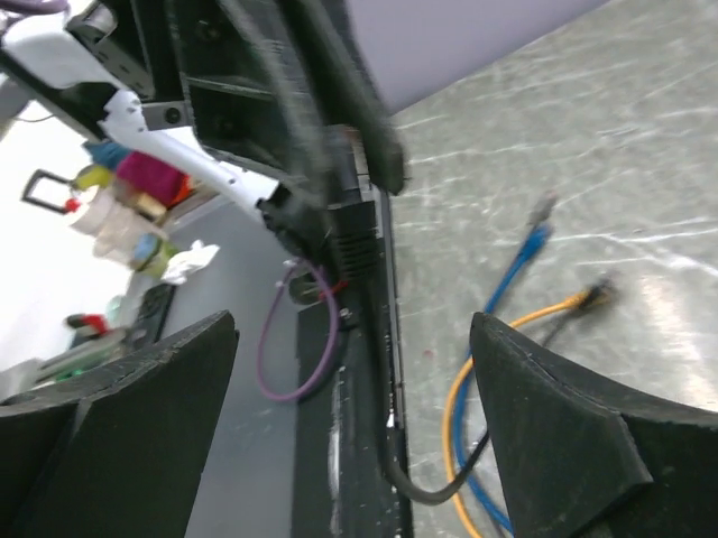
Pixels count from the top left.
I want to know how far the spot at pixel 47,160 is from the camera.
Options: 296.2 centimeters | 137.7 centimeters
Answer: 137.7 centimeters
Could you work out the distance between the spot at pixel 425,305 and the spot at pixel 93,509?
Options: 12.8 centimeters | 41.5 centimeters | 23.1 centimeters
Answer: 41.5 centimeters
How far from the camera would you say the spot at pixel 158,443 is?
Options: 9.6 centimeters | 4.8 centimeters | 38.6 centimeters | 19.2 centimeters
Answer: 9.6 centimeters
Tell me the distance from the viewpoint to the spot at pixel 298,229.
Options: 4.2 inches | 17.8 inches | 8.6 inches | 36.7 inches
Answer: 17.8 inches
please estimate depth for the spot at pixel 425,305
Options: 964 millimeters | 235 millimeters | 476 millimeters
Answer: 476 millimeters
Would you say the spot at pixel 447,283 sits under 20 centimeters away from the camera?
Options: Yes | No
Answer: No
